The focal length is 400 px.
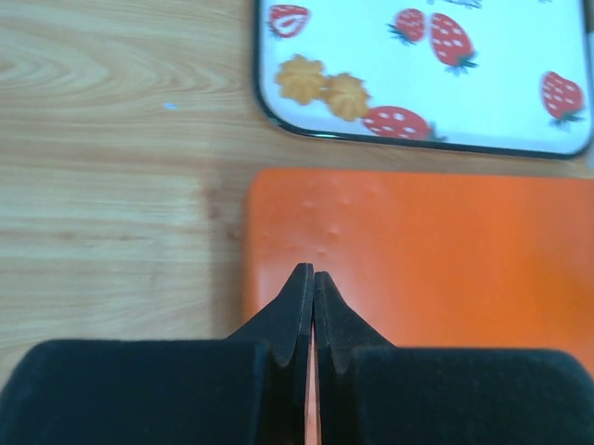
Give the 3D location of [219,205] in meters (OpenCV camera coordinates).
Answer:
(-0.060, -0.013, 0.316)

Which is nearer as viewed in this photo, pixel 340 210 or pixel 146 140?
pixel 340 210

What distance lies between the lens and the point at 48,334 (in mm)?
278

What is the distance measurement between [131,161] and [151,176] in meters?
0.018

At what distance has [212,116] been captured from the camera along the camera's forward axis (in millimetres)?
324

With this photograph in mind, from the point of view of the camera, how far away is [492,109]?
1.270ft

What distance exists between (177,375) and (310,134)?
31.4cm

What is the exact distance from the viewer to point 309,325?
0.090 m

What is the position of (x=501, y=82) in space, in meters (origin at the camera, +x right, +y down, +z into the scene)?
(0.207, -0.141, 0.395)

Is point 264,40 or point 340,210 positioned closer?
point 340,210

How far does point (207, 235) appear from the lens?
31.1 cm

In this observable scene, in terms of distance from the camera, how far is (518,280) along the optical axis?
0.957 feet

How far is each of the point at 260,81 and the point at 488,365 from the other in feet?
1.087

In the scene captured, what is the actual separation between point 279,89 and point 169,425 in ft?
1.092

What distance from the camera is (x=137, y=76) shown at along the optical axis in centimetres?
31.4

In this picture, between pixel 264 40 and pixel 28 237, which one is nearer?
pixel 28 237

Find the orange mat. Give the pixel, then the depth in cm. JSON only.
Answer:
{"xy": [471, 260], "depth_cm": 28.5}

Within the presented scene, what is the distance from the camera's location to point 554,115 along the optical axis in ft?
1.334
